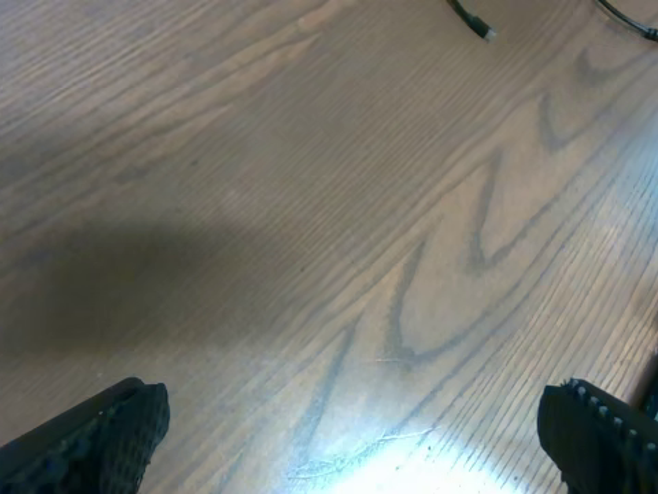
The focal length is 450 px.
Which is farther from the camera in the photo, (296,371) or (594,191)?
(594,191)

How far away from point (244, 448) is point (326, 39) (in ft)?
1.068

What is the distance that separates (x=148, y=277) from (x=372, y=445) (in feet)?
0.607

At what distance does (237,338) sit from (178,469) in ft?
0.277

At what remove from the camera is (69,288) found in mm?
296

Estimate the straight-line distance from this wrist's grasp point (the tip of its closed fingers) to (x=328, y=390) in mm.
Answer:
212

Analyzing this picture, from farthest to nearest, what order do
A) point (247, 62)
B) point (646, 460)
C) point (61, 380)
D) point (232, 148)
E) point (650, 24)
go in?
point (650, 24), point (247, 62), point (232, 148), point (61, 380), point (646, 460)

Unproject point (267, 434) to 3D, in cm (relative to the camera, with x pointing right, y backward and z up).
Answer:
(-3.8, -28.5, -11.9)

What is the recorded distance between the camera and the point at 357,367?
1.000ft

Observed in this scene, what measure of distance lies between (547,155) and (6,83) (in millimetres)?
428

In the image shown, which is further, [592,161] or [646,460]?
[592,161]

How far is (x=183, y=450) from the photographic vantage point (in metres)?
0.276

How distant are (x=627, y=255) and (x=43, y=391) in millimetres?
441

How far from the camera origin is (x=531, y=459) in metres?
0.302

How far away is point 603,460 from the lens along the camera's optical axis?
0.080 metres

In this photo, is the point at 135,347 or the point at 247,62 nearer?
the point at 135,347

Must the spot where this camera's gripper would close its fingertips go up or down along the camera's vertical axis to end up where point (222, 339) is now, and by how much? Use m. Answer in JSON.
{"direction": "down", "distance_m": 0.027}

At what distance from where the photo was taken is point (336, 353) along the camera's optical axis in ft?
1.003

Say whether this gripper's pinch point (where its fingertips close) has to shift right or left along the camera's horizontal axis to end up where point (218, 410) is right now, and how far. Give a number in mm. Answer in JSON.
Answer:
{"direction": "left", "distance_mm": 74}

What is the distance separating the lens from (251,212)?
32.8cm

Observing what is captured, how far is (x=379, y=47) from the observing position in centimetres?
38.9

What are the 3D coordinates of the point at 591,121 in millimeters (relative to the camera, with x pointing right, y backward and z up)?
(245, -399, 117)

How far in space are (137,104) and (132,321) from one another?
16.2 centimetres

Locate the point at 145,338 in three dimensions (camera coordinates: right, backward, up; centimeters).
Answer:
(-11.7, -29.3, -5.9)

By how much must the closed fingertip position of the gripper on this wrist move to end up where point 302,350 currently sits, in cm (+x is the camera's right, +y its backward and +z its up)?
(-2.3, -20.8, -3.6)

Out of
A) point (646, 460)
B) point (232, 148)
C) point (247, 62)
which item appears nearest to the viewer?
point (646, 460)

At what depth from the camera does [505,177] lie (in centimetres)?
36.7
